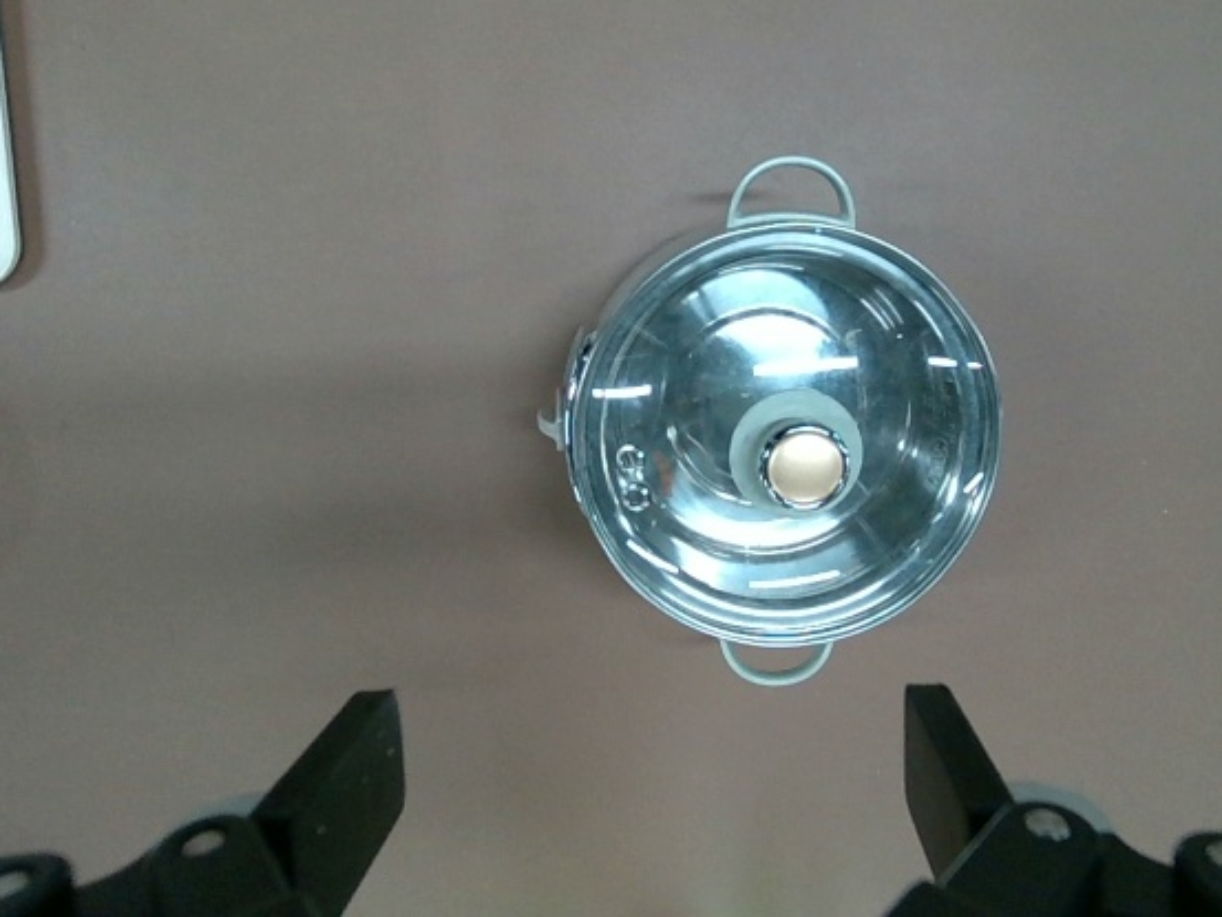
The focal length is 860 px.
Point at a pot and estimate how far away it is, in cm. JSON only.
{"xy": [776, 414], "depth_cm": 43.5}
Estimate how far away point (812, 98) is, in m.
0.57
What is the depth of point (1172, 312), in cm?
61.2
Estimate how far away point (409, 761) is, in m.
0.63
